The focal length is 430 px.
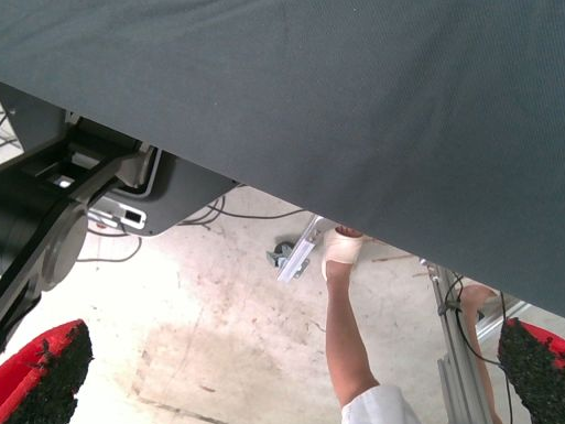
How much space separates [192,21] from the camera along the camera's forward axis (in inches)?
7.74

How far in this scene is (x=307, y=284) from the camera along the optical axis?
1607mm

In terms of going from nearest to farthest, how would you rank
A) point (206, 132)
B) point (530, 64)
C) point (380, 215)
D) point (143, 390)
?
point (530, 64), point (206, 132), point (380, 215), point (143, 390)

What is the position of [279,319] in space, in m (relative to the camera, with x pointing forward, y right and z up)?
(1.759, -0.015, -0.451)

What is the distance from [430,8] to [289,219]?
1249 mm

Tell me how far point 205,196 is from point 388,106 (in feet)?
2.550

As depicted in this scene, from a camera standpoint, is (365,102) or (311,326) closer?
(365,102)

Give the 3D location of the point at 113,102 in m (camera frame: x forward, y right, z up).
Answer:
(0.222, -0.089, 0.058)

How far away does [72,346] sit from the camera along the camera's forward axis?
0.271 feet

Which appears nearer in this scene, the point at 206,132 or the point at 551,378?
the point at 551,378

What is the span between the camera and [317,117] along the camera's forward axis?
21.9 centimetres

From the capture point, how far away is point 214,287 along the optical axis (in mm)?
1676

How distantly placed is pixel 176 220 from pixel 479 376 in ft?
2.450

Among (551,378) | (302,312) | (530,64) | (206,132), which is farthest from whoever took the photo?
(302,312)

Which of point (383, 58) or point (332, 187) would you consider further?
point (332, 187)

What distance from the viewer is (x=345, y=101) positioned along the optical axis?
0.699ft

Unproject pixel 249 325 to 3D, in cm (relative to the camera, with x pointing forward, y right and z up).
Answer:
(180.1, -14.3, -48.8)

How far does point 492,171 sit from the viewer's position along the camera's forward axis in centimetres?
22.7

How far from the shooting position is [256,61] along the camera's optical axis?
0.674 ft

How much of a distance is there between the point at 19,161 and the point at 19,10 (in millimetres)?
499

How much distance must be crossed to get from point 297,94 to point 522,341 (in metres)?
0.155

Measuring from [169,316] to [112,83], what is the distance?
1738 millimetres

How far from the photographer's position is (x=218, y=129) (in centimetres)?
22.7
